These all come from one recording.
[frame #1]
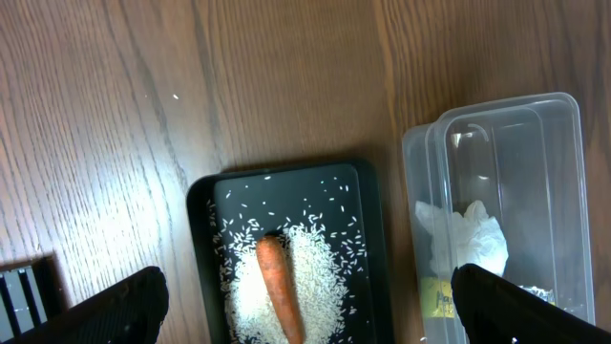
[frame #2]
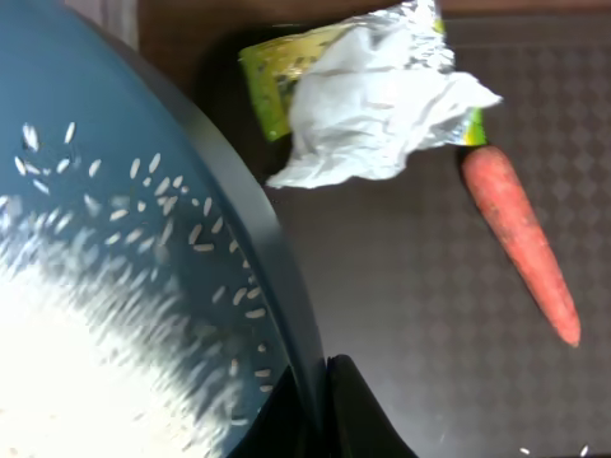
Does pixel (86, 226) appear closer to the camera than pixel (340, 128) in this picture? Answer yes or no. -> Yes.
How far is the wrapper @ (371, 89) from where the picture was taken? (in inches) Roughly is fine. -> 10 inches.
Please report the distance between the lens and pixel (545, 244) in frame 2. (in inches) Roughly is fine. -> 10 inches.
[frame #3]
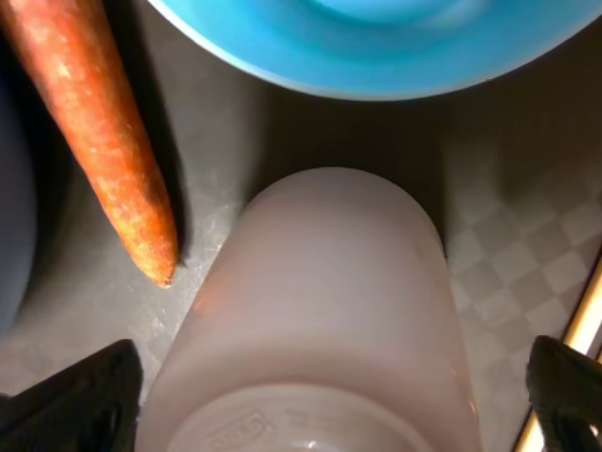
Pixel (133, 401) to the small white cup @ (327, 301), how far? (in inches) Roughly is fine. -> 2 inches.
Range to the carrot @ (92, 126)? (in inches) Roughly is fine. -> 5 inches.
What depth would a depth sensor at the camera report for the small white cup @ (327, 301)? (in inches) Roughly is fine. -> 3 inches.
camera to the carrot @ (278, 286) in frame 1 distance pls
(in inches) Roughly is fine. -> 13 inches.
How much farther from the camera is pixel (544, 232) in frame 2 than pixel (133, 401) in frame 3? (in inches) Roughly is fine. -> 7 inches.
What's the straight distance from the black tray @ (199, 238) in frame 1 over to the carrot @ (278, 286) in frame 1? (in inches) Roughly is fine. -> 4 inches.
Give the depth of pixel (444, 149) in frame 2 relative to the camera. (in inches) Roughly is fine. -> 11 inches.
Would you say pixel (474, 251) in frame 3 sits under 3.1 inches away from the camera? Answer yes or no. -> No.
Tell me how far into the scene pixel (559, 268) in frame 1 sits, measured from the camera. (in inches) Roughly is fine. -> 12 inches.
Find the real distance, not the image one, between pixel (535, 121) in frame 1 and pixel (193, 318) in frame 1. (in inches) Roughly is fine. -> 16 inches.
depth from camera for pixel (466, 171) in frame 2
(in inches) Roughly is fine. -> 10 inches.
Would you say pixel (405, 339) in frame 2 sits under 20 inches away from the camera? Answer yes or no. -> Yes.
